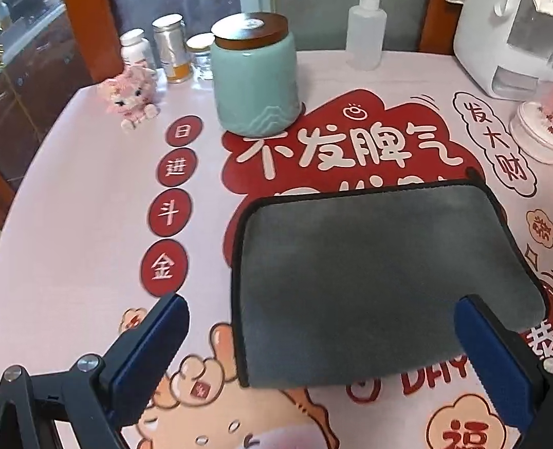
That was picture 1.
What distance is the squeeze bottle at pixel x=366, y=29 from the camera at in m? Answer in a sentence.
Relative to the camera, the squeeze bottle at pixel x=366, y=29 sits at a depth of 0.411 m.
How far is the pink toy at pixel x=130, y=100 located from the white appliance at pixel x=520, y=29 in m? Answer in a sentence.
The distance separating the pink toy at pixel x=130, y=100 and the white appliance at pixel x=520, y=29 is roughly 0.593 m.
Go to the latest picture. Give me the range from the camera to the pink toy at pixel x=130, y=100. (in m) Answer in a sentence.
The distance from the camera to the pink toy at pixel x=130, y=100 is 0.399 m.
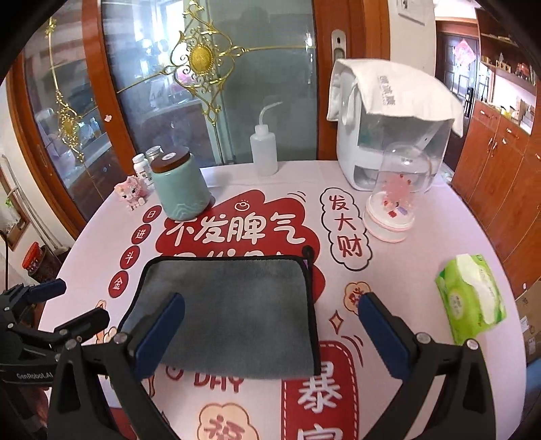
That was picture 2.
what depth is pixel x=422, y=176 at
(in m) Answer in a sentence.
From where the picture was taken, pixel x=422, y=176 is about 0.262 m away.
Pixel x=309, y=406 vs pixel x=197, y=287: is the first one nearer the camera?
Yes.
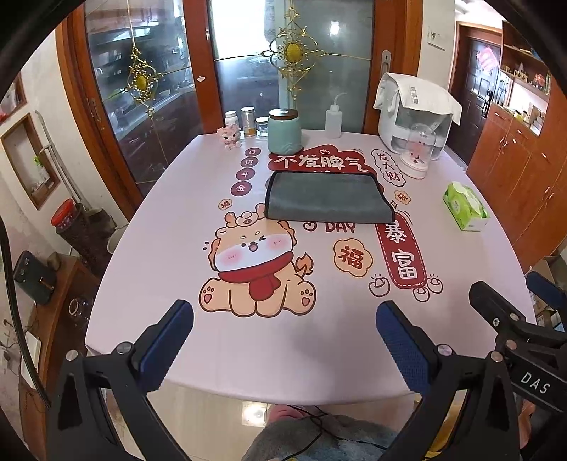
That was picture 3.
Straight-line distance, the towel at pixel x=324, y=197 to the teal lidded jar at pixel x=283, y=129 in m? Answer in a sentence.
The estimated distance from the teal lidded jar at pixel x=283, y=129 to the towel at pixel x=324, y=197 is 0.258 m.
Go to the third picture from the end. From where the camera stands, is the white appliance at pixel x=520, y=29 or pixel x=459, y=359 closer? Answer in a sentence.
Between pixel x=459, y=359 and the white appliance at pixel x=520, y=29, the nearer to the camera turns out to be pixel x=459, y=359.
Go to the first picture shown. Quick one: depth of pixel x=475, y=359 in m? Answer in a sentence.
The depth of pixel x=475, y=359 is 0.085 m.
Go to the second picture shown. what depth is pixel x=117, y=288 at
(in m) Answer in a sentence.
The depth of pixel x=117, y=288 is 0.317 m.
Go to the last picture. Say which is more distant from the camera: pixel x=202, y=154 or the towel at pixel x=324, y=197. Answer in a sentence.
For pixel x=202, y=154 versus the towel at pixel x=324, y=197, the deeper object is pixel x=202, y=154.
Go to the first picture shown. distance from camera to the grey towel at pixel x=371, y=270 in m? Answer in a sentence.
The distance from the camera to the grey towel at pixel x=371, y=270 is 0.277 m.
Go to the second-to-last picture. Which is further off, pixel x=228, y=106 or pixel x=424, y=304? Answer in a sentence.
Of pixel x=228, y=106 and pixel x=424, y=304, the camera is farther from pixel x=228, y=106.
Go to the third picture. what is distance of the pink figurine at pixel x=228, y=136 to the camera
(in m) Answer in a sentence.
Relative to the camera, the pink figurine at pixel x=228, y=136 sits at a depth of 0.678 m.
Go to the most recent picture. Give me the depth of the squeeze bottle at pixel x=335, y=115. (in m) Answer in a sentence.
The depth of the squeeze bottle at pixel x=335, y=115 is 0.680 m.
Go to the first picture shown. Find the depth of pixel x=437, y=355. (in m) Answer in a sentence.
Looking through the camera, pixel x=437, y=355 is about 0.227 m away.
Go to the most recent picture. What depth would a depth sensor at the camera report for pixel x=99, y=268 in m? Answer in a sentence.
Measured from the camera, pixel x=99, y=268 is 1.070 m away.
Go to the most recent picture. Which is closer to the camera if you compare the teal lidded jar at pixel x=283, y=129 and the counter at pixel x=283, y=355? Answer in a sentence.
Of the two, the teal lidded jar at pixel x=283, y=129 and the counter at pixel x=283, y=355, the one nearest the camera is the counter.
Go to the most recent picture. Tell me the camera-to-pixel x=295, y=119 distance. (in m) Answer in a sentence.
The camera is separated from pixel x=295, y=119 by 0.578 m.
